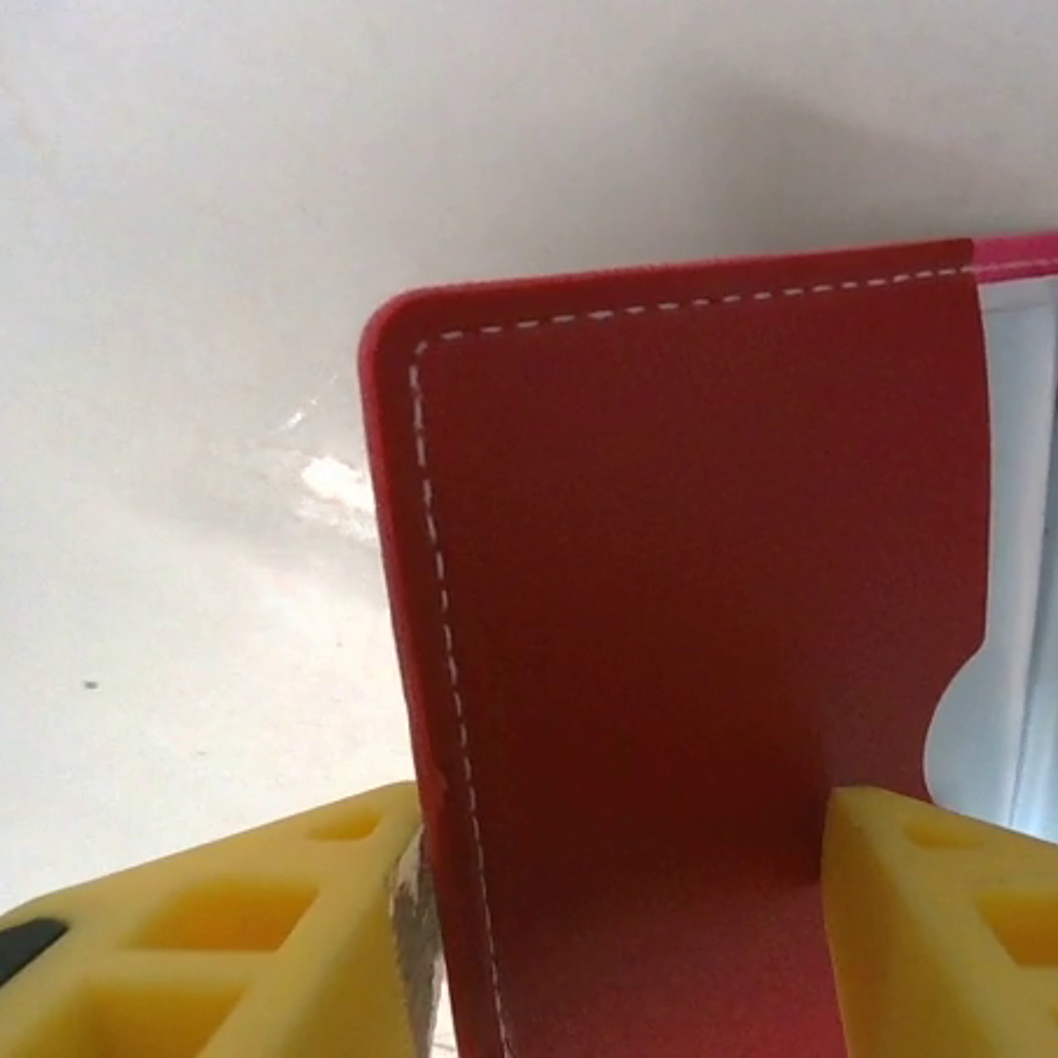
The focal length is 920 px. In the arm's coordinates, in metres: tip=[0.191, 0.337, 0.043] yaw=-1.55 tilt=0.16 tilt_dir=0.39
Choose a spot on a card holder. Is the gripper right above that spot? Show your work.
Card holder: at (678, 592)
Where the gripper would land: (641, 825)
Error right in the image ≈ 0.004 m
Error up in the image ≈ 0.026 m
Image right, in the arm's axes = (cos(yaw), sin(yaw)) = (cos(-1.55), sin(-1.55)) = (0.021, -1.000)
Image up, in the arm's axes = (-sin(yaw), cos(yaw)) = (1.000, 0.021)
Move = error right × image right + error up × image up = 0.004 × (0.021, -1.000) + 0.026 × (1.000, 0.021) = (0.026, -0.003) m
Target = tip + move = (0.191, 0.337) + (0.026, -0.003) = (0.217, 0.334) m
Distance to move = √(0.026² + (-0.003)²) = 0.026 m
Lined up (within 0.02 m)? 0.026 ≥ 0.02, so no
